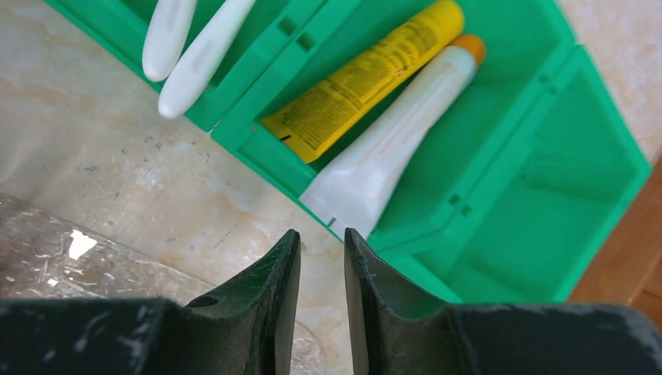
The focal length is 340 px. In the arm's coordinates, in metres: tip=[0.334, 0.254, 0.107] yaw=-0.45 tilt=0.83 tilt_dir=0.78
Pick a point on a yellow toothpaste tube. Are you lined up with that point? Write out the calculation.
Yellow toothpaste tube: at (318, 117)
Spot straight below the gripper: (279, 207)
Gap right in the image ≈ 0.016 m
Gap up in the image ≈ 0.057 m
Image right, in the arm's axes = (cos(yaw), sin(yaw)) = (cos(-0.45), sin(-0.45)) = (0.900, -0.435)
Image up, in the arm's axes = (-sin(yaw), cos(yaw)) = (0.435, 0.900)
Move = gap right × image right + gap up × image up = 0.016 × (0.900, -0.435) + 0.057 × (0.435, 0.900) = (0.039, 0.044) m
New position = tip + move = (0.334, 0.254) + (0.039, 0.044) = (0.373, 0.298) m
Distance to move = √(0.039² + 0.044²) = 0.059 m
Lined up (within 0.02 m)? 0.059 ≥ 0.02, so no
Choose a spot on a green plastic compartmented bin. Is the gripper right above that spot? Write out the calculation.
Green plastic compartmented bin: at (524, 176)
Spot straight below the gripper: (279, 207)
Gap right in the image ≈ 0.220 m
Gap up in the image ≈ 0.018 m
Image right, in the arm's axes = (cos(yaw), sin(yaw)) = (cos(-0.45), sin(-0.45)) = (0.900, -0.435)
Image up, in the arm's axes = (-sin(yaw), cos(yaw)) = (0.435, 0.900)
Move = gap right × image right + gap up × image up = 0.220 × (0.900, -0.435) + 0.018 × (0.435, 0.900) = (0.206, -0.079) m
New position = tip + move = (0.334, 0.254) + (0.206, -0.079) = (0.540, 0.175) m
Distance to move = √(0.206² + (-0.079)²) = 0.221 m
Lined up (within 0.02 m)? 0.221 ≥ 0.02, so no
